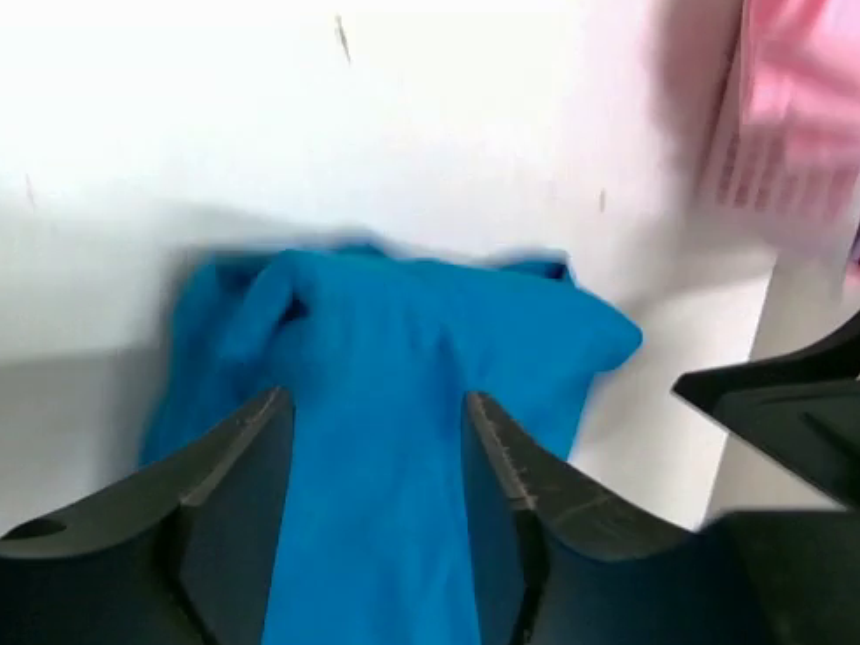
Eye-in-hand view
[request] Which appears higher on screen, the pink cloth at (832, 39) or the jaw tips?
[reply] The pink cloth at (832, 39) is higher in the camera image.
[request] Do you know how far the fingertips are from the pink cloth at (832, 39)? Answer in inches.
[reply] Looks like 11.7 in.
